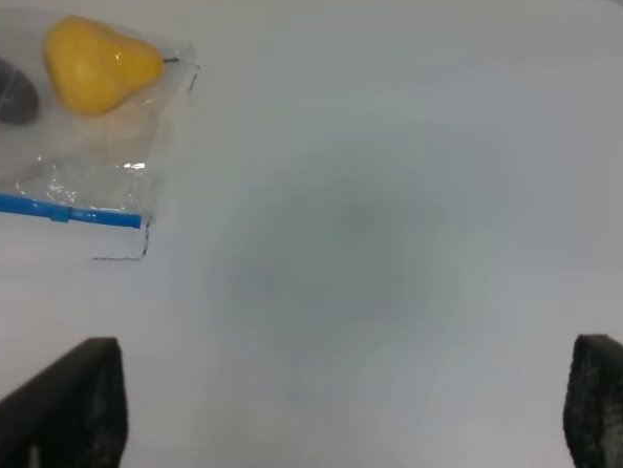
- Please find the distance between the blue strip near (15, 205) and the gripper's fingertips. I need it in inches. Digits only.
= 14.6
